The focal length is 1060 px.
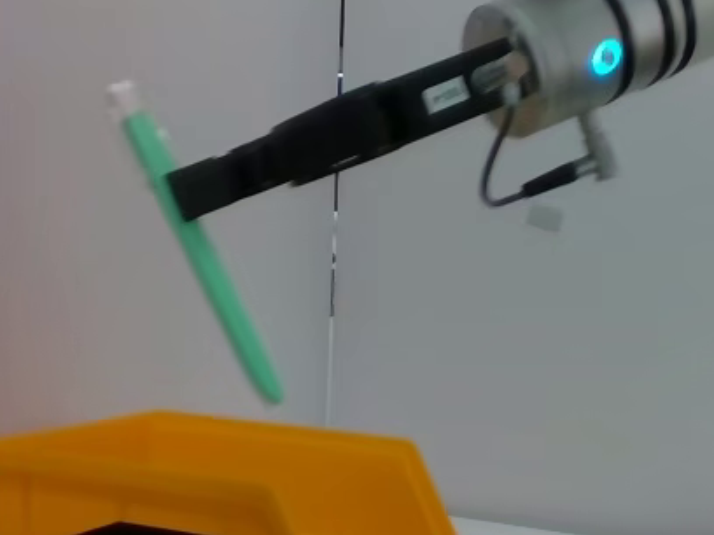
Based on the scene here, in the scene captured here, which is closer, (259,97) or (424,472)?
(424,472)

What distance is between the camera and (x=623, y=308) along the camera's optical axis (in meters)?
0.853

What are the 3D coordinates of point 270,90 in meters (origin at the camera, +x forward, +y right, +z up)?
(0.865, -0.069, 0.143)

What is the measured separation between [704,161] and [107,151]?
452 millimetres

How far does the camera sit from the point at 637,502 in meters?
0.846

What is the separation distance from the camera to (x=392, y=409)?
93.8 cm

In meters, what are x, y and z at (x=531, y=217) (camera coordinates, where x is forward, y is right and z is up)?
(0.882, 0.145, 0.042)

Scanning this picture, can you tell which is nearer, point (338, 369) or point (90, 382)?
point (90, 382)

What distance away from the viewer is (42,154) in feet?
2.131

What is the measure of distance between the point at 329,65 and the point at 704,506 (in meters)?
0.489

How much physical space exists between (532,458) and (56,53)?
490 millimetres

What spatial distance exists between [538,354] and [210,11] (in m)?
0.377

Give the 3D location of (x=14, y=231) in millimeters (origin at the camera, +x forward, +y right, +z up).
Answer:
(631, -196, 21)

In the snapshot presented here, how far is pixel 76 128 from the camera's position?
673mm

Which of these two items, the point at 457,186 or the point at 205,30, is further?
the point at 457,186

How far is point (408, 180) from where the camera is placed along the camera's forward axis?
93.3cm

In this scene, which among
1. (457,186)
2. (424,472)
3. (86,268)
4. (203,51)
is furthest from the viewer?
(457,186)

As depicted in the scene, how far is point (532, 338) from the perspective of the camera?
34.79 inches

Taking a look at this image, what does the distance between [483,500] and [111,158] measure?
0.427 meters

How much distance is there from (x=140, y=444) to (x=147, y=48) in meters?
0.268

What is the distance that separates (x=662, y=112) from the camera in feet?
2.765

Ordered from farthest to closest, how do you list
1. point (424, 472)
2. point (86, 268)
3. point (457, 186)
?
point (457, 186)
point (86, 268)
point (424, 472)

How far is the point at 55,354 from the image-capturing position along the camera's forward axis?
0.664 m
